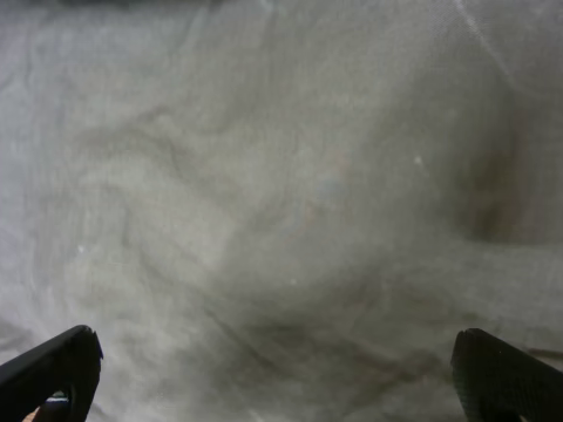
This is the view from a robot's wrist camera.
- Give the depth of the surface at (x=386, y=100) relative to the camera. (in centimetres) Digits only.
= 14.6
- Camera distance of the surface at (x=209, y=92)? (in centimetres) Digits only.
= 16.9
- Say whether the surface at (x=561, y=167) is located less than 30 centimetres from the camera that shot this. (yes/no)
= yes
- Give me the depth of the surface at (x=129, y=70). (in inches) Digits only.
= 7.1
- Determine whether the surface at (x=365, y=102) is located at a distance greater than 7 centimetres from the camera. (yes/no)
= yes
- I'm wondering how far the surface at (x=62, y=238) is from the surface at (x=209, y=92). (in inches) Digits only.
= 5.0
